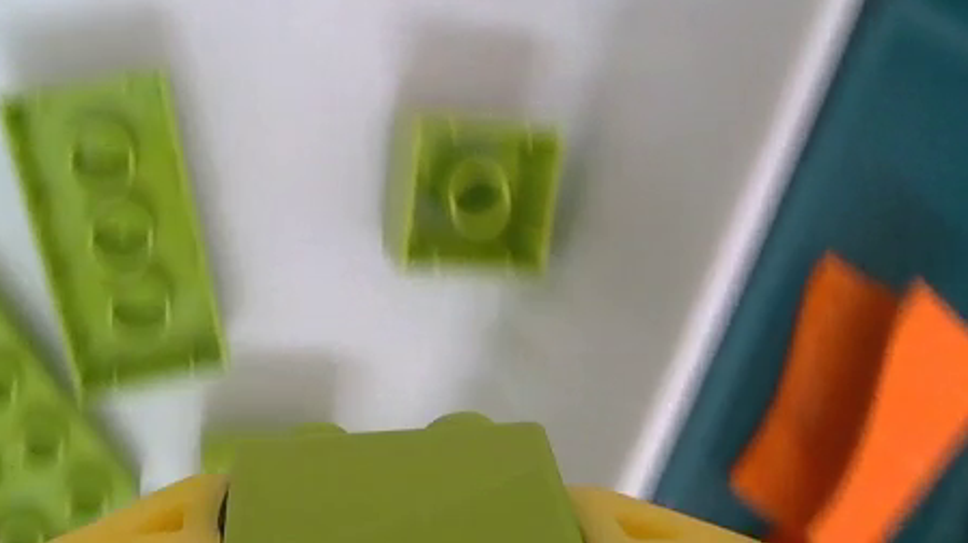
Operator: Going to the square green brick near (473, 182) after the lime green lego near (98, 151), would the gripper head right or left?
Robot: Right.
Operator: If an outpainting tool extended the scene outward past the square green brick near (473, 182), away from the lime green lego near (98, 151), which border would grow, right or left?
Robot: Right.
